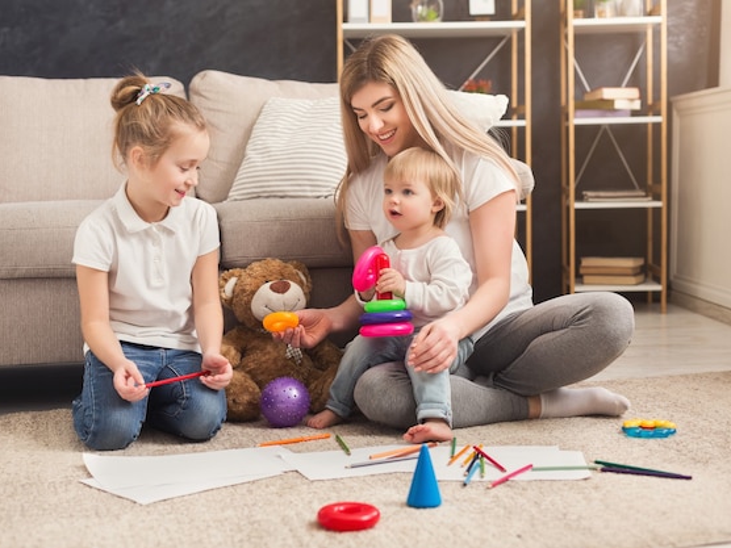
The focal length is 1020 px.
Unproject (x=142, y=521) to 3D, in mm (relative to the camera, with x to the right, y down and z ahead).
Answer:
(-329, 365, 1511)

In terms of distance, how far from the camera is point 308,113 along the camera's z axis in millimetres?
3154

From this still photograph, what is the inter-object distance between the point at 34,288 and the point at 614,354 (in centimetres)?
134

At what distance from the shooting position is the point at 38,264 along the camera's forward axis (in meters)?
2.39

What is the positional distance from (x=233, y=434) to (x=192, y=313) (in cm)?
27

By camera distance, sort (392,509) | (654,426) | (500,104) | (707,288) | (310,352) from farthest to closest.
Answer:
(707,288)
(500,104)
(310,352)
(654,426)
(392,509)

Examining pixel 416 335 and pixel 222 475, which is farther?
pixel 416 335

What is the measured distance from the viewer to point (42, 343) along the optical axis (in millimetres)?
2420

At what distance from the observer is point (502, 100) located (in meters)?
3.08

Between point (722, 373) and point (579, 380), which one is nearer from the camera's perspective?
point (579, 380)

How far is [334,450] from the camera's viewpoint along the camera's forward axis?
6.27 ft

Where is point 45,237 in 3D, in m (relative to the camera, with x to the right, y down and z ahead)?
(-0.75, -0.09, 2.39)

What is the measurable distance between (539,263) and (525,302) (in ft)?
6.81

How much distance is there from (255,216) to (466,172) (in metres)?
0.61

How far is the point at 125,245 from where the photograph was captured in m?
2.04

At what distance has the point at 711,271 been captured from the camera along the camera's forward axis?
3.79 m

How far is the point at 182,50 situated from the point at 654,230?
206cm

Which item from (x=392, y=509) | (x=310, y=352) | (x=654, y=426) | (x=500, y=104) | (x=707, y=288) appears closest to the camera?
(x=392, y=509)

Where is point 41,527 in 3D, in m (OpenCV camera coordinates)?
(-0.48, 0.37, 1.51)

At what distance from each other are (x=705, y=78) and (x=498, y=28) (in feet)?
3.10

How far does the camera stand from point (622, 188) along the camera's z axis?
4.25 metres

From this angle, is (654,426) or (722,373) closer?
(654,426)

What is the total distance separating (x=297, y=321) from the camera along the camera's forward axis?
85.0 inches
